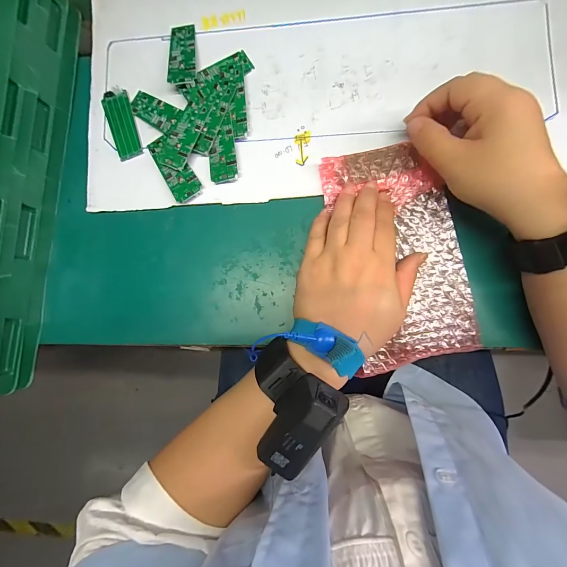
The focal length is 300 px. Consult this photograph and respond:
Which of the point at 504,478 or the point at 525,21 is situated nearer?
the point at 504,478

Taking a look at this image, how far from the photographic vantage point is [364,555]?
0.531 feet

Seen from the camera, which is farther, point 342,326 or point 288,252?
point 288,252

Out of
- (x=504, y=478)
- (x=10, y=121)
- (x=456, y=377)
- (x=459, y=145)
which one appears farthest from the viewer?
(x=456, y=377)

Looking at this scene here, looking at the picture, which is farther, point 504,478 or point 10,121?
point 10,121

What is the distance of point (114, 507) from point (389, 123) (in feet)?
1.284

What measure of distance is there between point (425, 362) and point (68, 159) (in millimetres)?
504

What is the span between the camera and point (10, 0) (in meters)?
0.247

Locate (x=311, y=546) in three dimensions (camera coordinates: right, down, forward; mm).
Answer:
(16, 148, 167)

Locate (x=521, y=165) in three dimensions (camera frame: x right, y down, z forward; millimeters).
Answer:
(154, -76, 192)

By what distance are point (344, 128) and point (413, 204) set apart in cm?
9.6

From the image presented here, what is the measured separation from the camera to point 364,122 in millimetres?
277

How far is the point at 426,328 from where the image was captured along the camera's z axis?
0.252 m

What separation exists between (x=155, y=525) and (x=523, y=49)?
0.500 metres

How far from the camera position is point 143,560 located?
0.202 m

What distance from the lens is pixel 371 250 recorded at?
0.231 meters

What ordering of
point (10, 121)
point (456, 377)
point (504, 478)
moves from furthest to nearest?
point (456, 377)
point (10, 121)
point (504, 478)

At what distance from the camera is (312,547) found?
6.57 inches

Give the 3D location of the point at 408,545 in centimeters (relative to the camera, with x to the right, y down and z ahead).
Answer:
(6.9, 14.5, 16.5)

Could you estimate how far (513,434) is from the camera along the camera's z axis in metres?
0.461

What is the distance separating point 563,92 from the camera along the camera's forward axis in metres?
0.261

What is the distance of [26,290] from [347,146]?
1.064 ft
